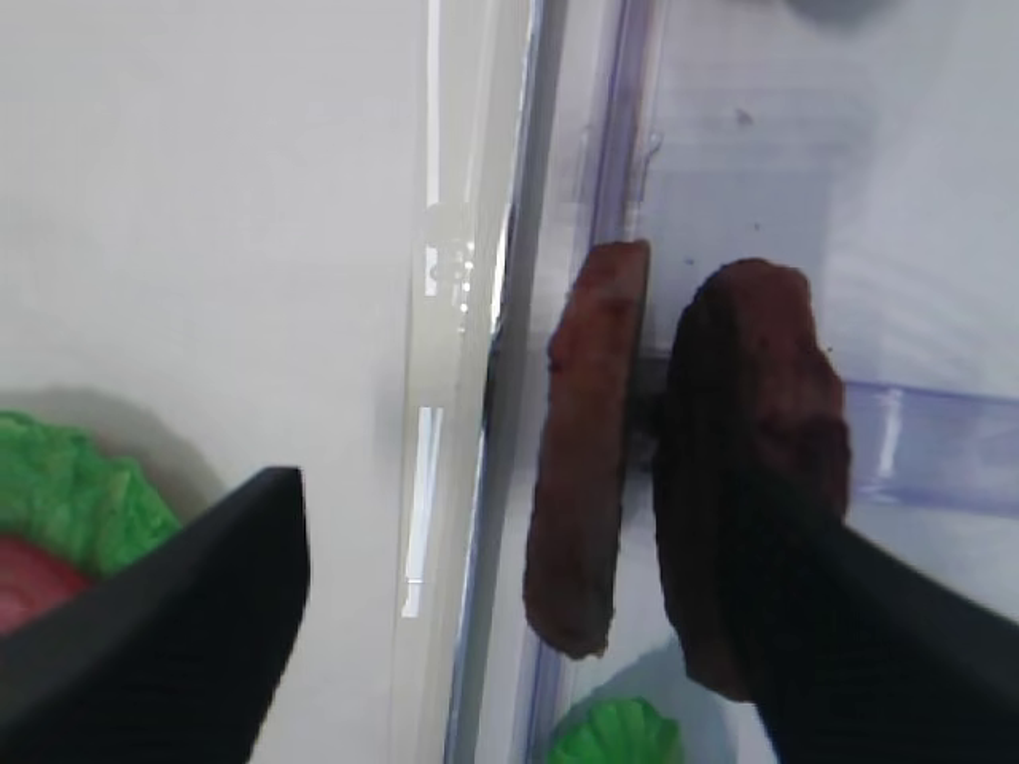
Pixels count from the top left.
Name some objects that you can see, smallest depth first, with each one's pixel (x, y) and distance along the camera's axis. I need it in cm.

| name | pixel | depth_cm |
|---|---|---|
| brown elongated toy food | [573, 532] | 12.9 |
| brown elongated toy food | [749, 376] | 13.8 |
| red toy vegetable | [34, 583] | 19.5 |
| clear plastic container | [870, 150] | 21.1 |

